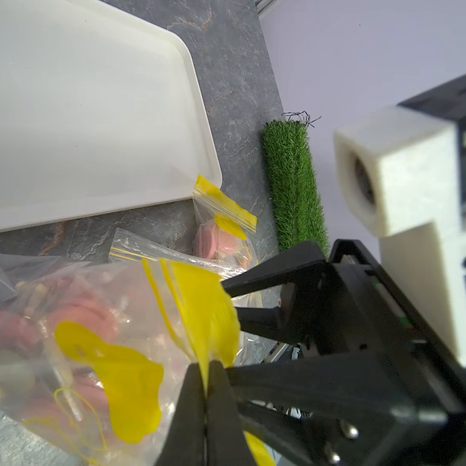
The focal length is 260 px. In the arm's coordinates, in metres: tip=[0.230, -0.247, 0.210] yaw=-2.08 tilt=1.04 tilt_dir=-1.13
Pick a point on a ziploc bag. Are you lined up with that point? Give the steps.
Ziploc bag: at (228, 225)
Spot straight below the gripper: (42, 346)
Gap right in the picture ≈ 0.190 m
Gap up in the picture ≈ 0.132 m
Picture right, in the arm's axes = (cos(yaw), sin(yaw)) = (cos(-2.08), sin(-2.08)) = (-0.487, -0.873)
Picture up, in the arm's axes = (-sin(yaw), cos(yaw)) = (0.873, -0.487)
Move = gap right × picture right + gap up × picture up = 0.190 × (-0.487, -0.873) + 0.132 × (0.873, -0.487) = (0.023, -0.230) m
New position = tip + move = (0.230, -0.247) + (0.023, -0.230) = (0.253, -0.477) m
Distance to move = √(0.023² + (-0.230)²) = 0.231 m
Lined up (within 0.02 m)? 0.231 ≥ 0.02, so no
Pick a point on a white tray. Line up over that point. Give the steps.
White tray: at (7, 113)
Spot straight below the gripper: (42, 346)
Gap right in the picture ≈ -0.060 m
Gap up in the picture ≈ 0.182 m
Picture right, in the arm's axes = (cos(yaw), sin(yaw)) = (cos(-2.08), sin(-2.08)) = (-0.487, -0.873)
Picture up, in the arm's axes = (-sin(yaw), cos(yaw)) = (0.873, -0.487)
Move = gap right × picture right + gap up × picture up = -0.060 × (-0.487, -0.873) + 0.182 × (0.873, -0.487) = (0.188, -0.036) m
New position = tip + move = (0.230, -0.247) + (0.188, -0.036) = (0.418, -0.283) m
Distance to move = √(0.188² + (-0.036)²) = 0.191 m
Already lined up (within 0.02 m)? 0.191 ≥ 0.02, so no
